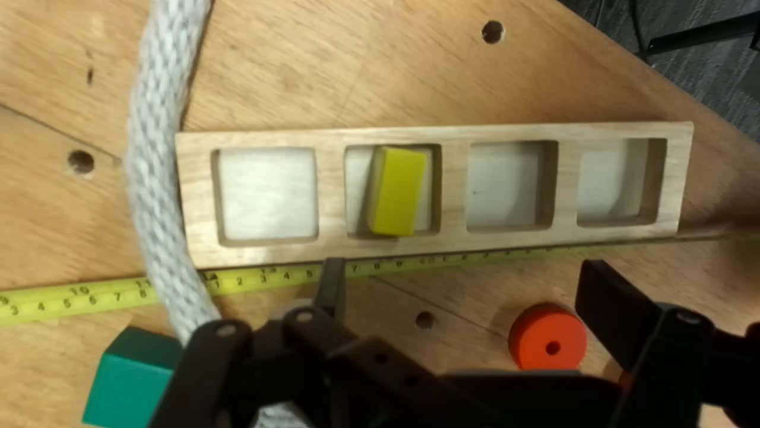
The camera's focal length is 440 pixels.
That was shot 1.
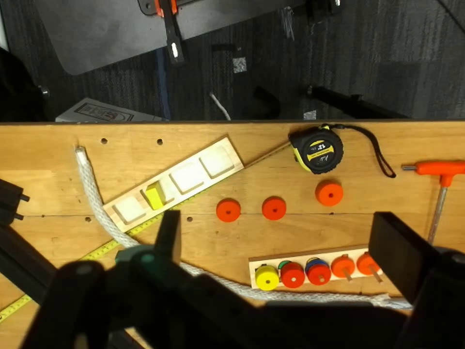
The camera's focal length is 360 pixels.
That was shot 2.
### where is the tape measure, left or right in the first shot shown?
Left

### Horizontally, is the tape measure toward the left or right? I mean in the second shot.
Right

